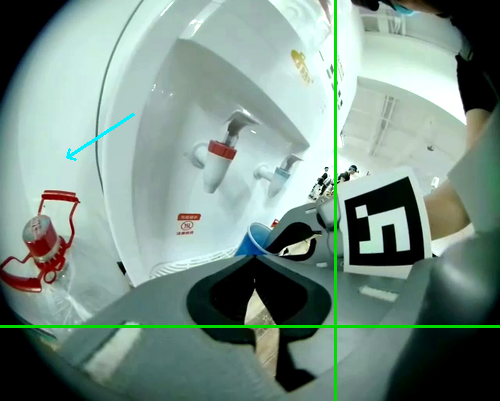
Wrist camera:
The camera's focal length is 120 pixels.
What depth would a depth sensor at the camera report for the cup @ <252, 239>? About 0.171 meters.
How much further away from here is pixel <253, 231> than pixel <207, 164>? About 0.104 meters.
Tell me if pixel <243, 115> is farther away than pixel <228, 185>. No.
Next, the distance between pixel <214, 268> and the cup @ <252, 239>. About 0.103 meters.
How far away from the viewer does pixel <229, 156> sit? About 0.095 meters.
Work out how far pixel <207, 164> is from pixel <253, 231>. About 0.141 meters.
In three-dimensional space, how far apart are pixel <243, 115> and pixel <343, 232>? About 0.111 meters.
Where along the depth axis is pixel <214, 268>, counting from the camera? About 0.072 meters.
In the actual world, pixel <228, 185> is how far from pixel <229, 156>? About 0.088 meters.
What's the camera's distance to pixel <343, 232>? About 0.076 meters.
